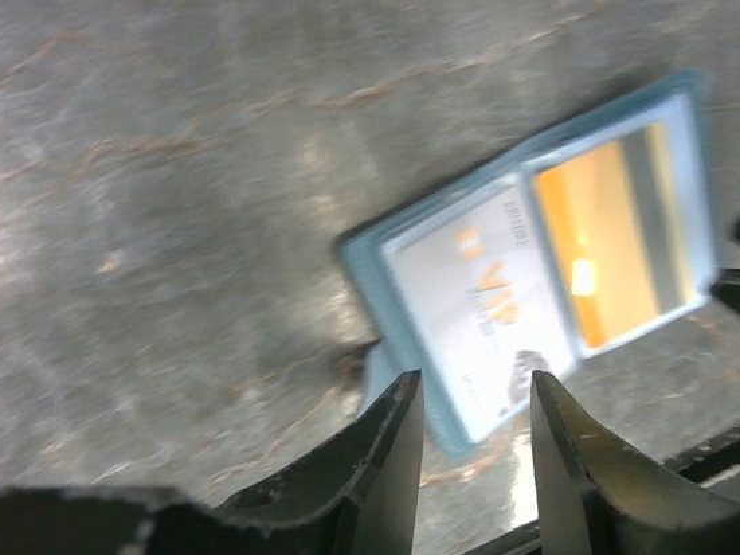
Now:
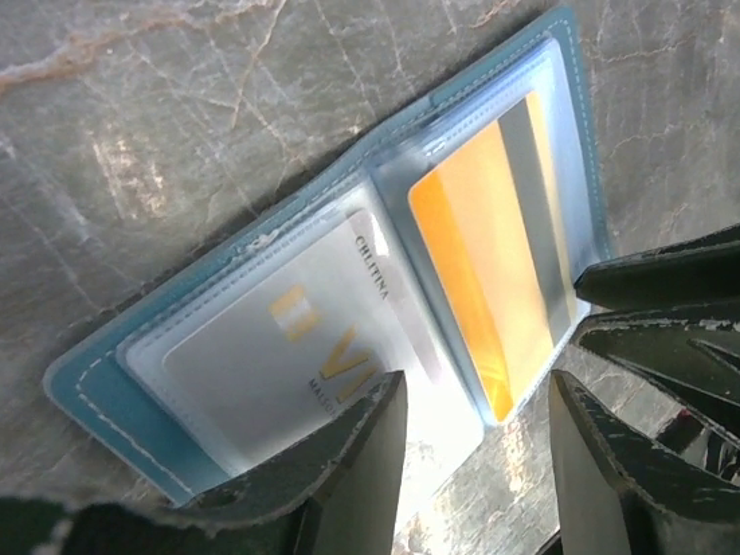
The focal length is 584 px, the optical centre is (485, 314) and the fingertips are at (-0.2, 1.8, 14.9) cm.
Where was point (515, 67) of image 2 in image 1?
[640, 106]
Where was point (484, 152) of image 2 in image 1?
[599, 160]
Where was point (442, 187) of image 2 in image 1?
[562, 179]
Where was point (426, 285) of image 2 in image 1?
[548, 242]
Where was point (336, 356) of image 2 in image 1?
[488, 277]
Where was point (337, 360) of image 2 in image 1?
[488, 280]
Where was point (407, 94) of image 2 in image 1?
[554, 119]
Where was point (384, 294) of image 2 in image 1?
[522, 243]
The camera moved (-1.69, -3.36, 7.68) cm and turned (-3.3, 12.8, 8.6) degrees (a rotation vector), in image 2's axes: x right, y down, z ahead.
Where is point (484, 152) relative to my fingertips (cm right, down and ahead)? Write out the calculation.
Same point in image 1: (599, 160)
Lens distortion: small
Without the rotation = (599, 160) rotated by (3.3, -12.8, -8.6) degrees = (442, 120)
Disparity in x = 442 - 484 = -42 px
Pixels from centre = 442 - 485 = -43 px
Depth = (focal length · move right - pixels from centre · move ahead) / disparity = (584 · (-1.69) - (-43) · 7.68) / (-42) = (-986.96 - (-330.24)) / (-42) = -656.72 / (-42) = 15.6 cm
Right of the camera = (x - centre x) · depth / focal length = (484 - 485) · 15.6 / 584 = 0.0 cm
Down from the camera = (y - centre y) · depth / focal length = (152 - 314) · 15.6 / 584 = -4.3 cm
Offset = (right, down, depth) - fingertips = (0.0, -4.3, 15.6) - (-0.2, 1.8, 14.9) = (0.2, -6.1, 0.7) cm
Is that point where the fingertips would close? no
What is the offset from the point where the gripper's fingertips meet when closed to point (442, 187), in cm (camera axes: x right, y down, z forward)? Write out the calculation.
Same point in image 1: (562, 179)
Lens distortion: small
Without the rotation = (562, 179) rotated by (3.3, -12.8, -8.6) degrees = (408, 143)
Disparity in y = 143 - 187 = -44 px
Pixels from centre = 143 - 314 = -171 px
Depth = (focal length · move down - pixels from centre · move ahead) / disparity = (584 · (-3.36) - (-171) · 7.68) / (-44) = (-1962.24 - (-1313.28)) / (-44) = -648.96 / (-44) = 14.7 cm
Right of the camera = (x - centre x) · depth / focal length = (442 - 485) · 14.7 / 584 = -1.1 cm
Down from the camera = (y - centre y) · depth / focal length = (187 - 314) · 14.7 / 584 = -3.2 cm
Offset = (right, down, depth) - fingertips = (-1.1, -3.2, 14.7) - (-0.2, 1.8, 14.9) = (-0.9, -5.0, -0.2) cm
Is that point where the fingertips would close? no
